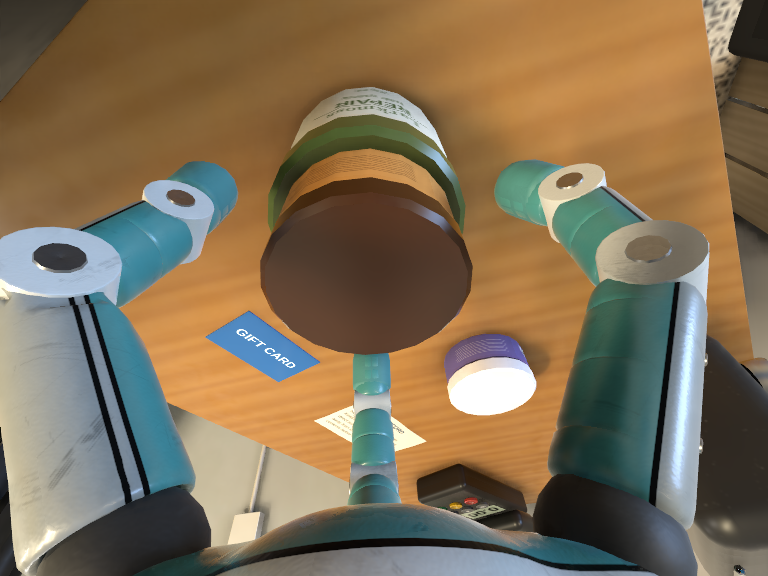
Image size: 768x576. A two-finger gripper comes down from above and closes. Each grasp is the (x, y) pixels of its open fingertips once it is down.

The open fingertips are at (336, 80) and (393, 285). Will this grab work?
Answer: No

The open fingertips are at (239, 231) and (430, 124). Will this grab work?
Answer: Yes

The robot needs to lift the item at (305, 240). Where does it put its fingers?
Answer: [[253, 230], [478, 233]]

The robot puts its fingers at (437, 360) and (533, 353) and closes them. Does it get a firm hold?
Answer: Yes

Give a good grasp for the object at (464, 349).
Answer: [[435, 375], [534, 352]]

